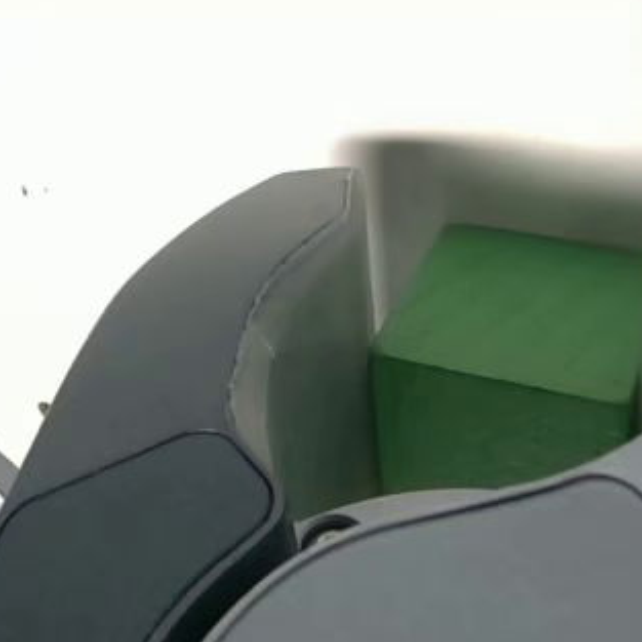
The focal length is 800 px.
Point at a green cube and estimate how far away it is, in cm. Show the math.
Location: (522, 351)
Edge pixels: (373, 353), (636, 382)
Apparent span = sqrt((636 - 373)^2 + (382 - 353)^2) = 265 px
Real span: about 3.8 cm
Depth = focal length * real span / apparent span = 800 * 3.8 / 265 = 11.5 cm
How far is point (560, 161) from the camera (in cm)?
13.8
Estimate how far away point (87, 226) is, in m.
0.199
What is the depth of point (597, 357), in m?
0.116
